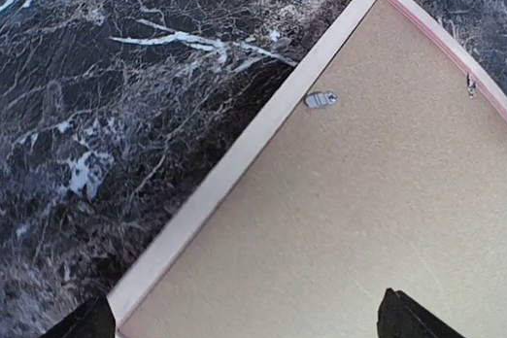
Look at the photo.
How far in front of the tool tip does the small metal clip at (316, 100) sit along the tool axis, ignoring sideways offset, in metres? 0.139 m
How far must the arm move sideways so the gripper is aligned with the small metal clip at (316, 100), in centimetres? right: 4.6 cm
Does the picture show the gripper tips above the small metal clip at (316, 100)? no
